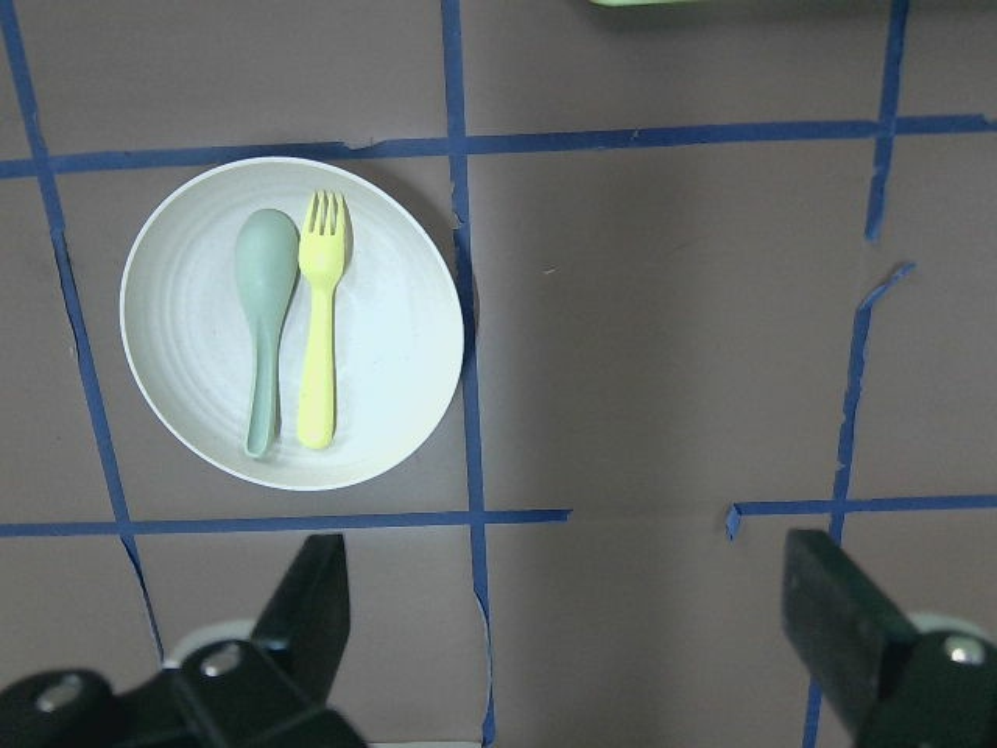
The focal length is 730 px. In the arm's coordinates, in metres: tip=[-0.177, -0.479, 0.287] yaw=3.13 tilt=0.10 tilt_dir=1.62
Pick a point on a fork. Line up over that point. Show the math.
Fork: at (327, 222)
Going straight down, the gripper lands at: (538, 290)
Gap right in the picture ≈ -0.120 m
Gap up in the picture ≈ 0.043 m
Picture right, in the arm's axes = (cos(yaw), sin(yaw)) = (cos(3.13), sin(3.13)) = (-1.000, 0.012)
Picture up, in the arm's axes = (-sin(yaw), cos(yaw)) = (-0.012, -1.000)
Move = gap right × picture right + gap up × picture up = -0.120 × (-1.000, 0.012) + 0.043 × (-0.012, -1.000) = (0.119, -0.044) m
New position = tip + move = (-0.177, -0.479) + (0.119, -0.044) = (-0.058, -0.523) m
Distance to move = √(0.119² + (-0.044)²) = 0.127 m
Lined up to begin with (within 0.02 m)? 0.127 ≥ 0.02, so no
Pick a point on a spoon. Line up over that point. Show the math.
Spoon: at (268, 234)
Going straight down, the gripper lands at: (538, 290)
Gap right in the picture ≈ -0.155 m
Gap up in the picture ≈ 0.036 m
Picture right, in the arm's axes = (cos(yaw), sin(yaw)) = (cos(3.13), sin(3.13)) = (-1.000, 0.012)
Picture up, in the arm's axes = (-sin(yaw), cos(yaw)) = (-0.012, -1.000)
Move = gap right × picture right + gap up × picture up = -0.155 × (-1.000, 0.012) + 0.036 × (-0.012, -1.000) = (0.155, -0.038) m
New position = tip + move = (-0.177, -0.479) + (0.155, -0.038) = (-0.022, -0.517) m
Distance to move = √(0.155² + (-0.038)²) = 0.160 m
Lined up to begin with (within 0.02 m)? 0.160 ≥ 0.02, so no
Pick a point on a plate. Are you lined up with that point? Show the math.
Plate: at (399, 328)
Going straight down, the gripper lands at: (538, 290)
Gap right in the picture ≈ -0.085 m
Gap up in the picture ≈ -0.023 m
Picture right, in the arm's axes = (cos(yaw), sin(yaw)) = (cos(3.13), sin(3.13)) = (-1.000, 0.012)
Picture up, in the arm's axes = (-sin(yaw), cos(yaw)) = (-0.012, -1.000)
Move = gap right × picture right + gap up × picture up = -0.085 × (-1.000, 0.012) + (-0.023) × (-0.012, -1.000) = (0.085, 0.022) m
New position = tip + move = (-0.177, -0.479) + (0.085, 0.022) = (-0.092, -0.457) m
Distance to move = √(0.085² + 0.022²) = 0.088 m
Lined up (within 0.02 m)? 0.088 ≥ 0.02, so no
